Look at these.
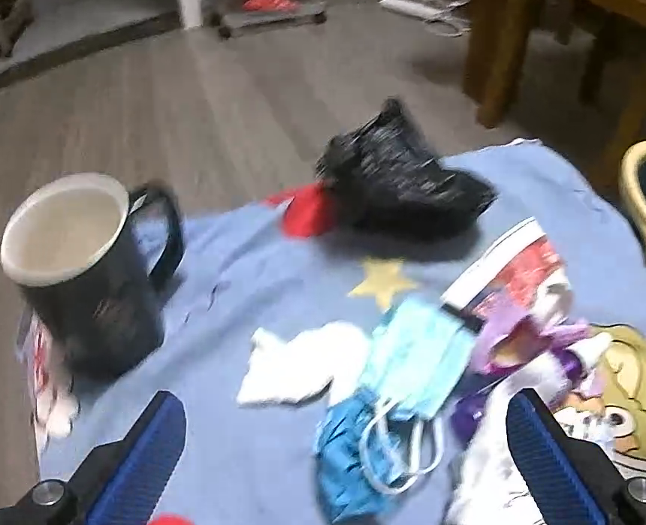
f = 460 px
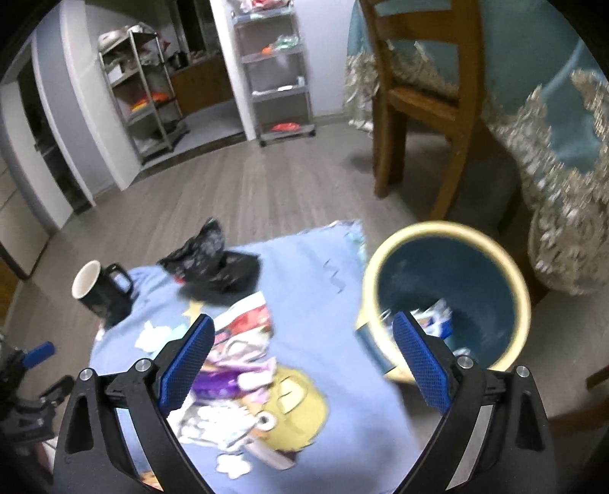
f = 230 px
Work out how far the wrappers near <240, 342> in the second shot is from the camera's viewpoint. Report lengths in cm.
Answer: approximately 26.2 centimetres
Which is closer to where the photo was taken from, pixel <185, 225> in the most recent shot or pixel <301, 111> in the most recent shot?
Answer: pixel <185, 225> in the most recent shot
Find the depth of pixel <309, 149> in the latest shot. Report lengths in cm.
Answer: approximately 118.3 centimetres
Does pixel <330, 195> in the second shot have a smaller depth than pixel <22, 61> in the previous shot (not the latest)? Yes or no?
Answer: yes
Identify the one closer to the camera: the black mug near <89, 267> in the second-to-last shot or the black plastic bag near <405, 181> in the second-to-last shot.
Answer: the black mug
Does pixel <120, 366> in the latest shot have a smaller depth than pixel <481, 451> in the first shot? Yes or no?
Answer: no
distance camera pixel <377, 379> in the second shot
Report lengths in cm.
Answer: approximately 23.3 centimetres
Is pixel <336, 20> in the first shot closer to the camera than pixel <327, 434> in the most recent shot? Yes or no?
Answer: no
